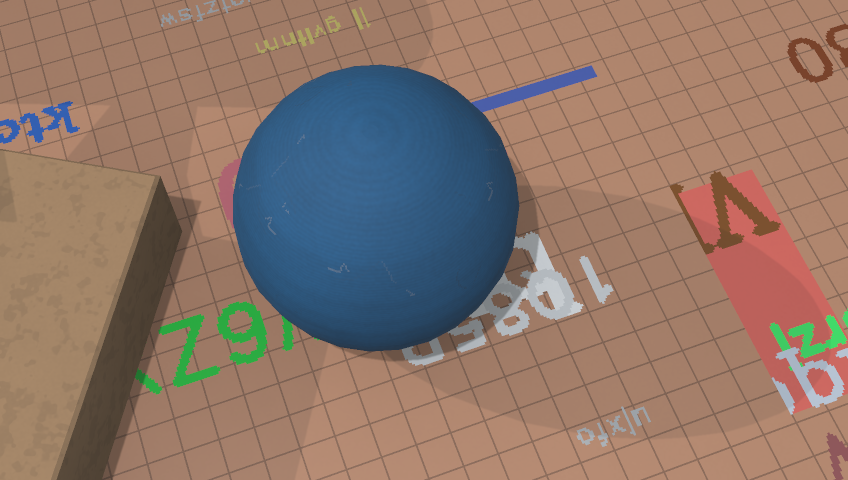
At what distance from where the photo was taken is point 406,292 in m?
0.229

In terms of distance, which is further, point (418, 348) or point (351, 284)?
point (418, 348)

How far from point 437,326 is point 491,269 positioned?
16 mm

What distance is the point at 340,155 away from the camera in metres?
0.225

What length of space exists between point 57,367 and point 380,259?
0.071m

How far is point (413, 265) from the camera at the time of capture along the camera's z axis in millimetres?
226

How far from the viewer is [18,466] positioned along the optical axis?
230 mm

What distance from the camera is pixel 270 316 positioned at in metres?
0.275

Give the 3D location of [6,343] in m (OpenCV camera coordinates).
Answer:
(-0.085, 0.021, 0.242)

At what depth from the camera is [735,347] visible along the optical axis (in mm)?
271

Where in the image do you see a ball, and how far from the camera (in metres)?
(375, 208), 0.223 metres

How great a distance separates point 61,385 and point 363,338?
0.061 metres

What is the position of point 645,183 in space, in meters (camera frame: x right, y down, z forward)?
(0.054, -0.014, 0.291)

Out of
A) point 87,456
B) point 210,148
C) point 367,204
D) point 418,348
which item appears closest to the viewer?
point 367,204

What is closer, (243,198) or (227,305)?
(243,198)

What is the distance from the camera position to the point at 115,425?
0.259 meters

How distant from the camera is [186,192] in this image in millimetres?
290

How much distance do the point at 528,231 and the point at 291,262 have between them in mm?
75
